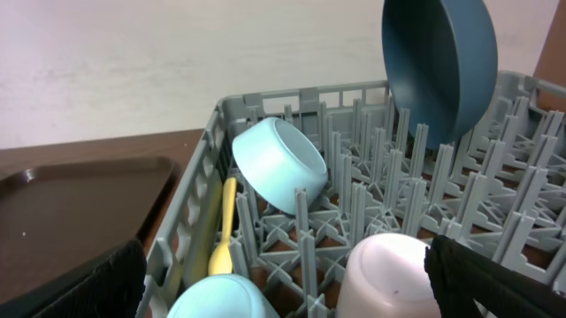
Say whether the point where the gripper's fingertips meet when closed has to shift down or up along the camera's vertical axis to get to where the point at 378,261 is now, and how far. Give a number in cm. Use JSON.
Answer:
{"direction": "down", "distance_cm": 2.5}

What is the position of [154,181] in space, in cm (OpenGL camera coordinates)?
(-20.1, -3.8, -45.6)

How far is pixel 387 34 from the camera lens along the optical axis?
1.306ft

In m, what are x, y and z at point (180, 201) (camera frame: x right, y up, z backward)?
(-0.086, -0.038, -0.248)

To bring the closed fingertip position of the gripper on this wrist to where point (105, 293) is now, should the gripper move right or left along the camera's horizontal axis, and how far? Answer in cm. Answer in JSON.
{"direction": "left", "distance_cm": 4.7}

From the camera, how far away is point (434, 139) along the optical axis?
1.106 feet

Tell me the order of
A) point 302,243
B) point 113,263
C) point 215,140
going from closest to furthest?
point 113,263
point 302,243
point 215,140

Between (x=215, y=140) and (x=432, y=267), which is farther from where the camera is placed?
(x=215, y=140)

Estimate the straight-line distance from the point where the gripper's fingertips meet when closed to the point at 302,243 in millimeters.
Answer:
118

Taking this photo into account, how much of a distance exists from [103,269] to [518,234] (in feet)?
0.88

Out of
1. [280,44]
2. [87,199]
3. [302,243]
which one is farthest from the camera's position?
[280,44]

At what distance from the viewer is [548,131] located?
35.3 centimetres

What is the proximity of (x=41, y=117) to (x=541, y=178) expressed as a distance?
818mm

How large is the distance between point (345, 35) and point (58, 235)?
557mm

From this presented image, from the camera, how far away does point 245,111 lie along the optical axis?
0.49 meters

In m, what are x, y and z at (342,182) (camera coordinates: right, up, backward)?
(0.069, -0.027, -0.317)

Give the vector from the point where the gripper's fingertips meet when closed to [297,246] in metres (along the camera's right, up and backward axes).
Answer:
(0.018, -0.057, -0.203)

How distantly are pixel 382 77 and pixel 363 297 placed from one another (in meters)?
0.52

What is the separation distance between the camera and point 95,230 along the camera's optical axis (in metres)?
0.37

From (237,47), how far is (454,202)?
44.3 centimetres

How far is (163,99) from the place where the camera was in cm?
59.0

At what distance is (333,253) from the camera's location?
29.0 centimetres

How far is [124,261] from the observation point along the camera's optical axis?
84 mm

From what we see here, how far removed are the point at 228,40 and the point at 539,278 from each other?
0.55 metres

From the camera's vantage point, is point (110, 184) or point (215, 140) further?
point (110, 184)

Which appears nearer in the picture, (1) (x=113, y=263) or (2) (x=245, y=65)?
(1) (x=113, y=263)

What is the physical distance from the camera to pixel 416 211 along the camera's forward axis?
26.5 centimetres
